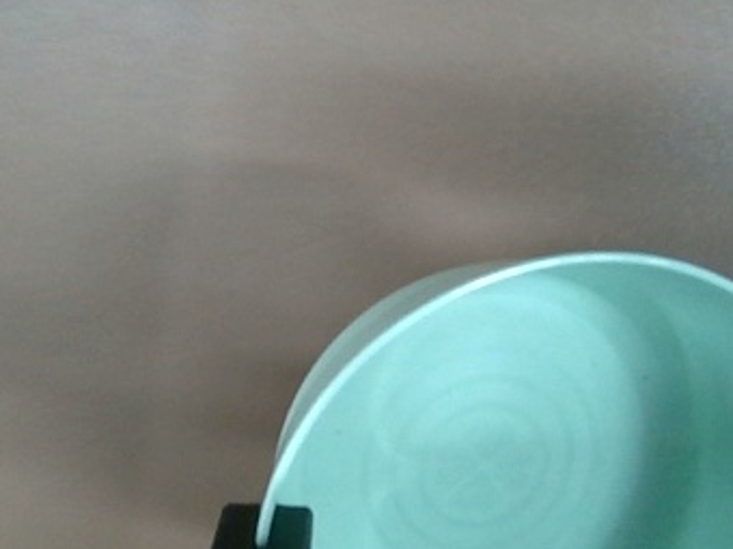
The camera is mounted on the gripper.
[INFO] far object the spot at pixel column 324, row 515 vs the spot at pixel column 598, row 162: the spot at pixel column 598, row 162
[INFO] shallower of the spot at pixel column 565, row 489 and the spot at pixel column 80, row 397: the spot at pixel column 565, row 489
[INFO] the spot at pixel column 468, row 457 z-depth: 8 inches
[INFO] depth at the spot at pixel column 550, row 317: 8 inches
